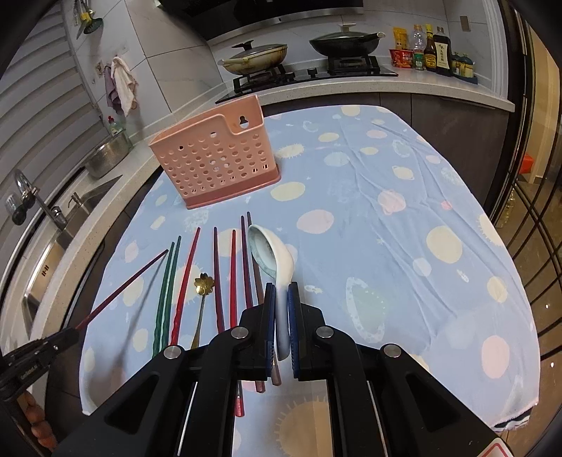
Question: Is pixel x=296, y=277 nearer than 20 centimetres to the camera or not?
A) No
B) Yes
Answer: A)

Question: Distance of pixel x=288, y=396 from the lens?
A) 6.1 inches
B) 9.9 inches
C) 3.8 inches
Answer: A)

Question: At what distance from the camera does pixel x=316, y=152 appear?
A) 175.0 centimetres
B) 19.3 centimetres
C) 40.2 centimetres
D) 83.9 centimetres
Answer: C)

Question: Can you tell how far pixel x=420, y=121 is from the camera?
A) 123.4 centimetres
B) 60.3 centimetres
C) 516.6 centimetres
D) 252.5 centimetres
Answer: B)

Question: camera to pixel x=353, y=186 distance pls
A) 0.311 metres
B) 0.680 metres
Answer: A)

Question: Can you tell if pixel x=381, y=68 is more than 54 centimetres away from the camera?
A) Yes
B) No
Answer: A)

